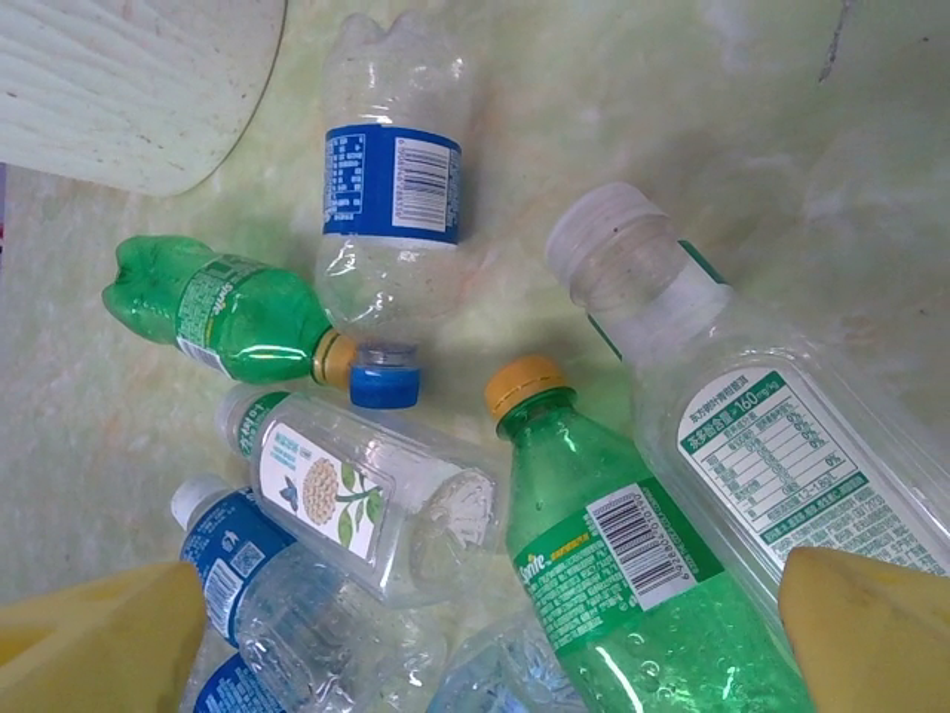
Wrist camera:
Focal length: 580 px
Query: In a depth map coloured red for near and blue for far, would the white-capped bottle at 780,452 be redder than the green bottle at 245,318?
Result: yes
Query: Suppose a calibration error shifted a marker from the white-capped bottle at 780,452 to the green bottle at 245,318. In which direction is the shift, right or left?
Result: left
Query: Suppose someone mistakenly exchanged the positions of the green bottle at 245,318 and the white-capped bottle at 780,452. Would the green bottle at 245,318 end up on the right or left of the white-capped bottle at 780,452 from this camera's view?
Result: right
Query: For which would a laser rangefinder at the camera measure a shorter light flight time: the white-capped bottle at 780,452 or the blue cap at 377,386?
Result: the white-capped bottle
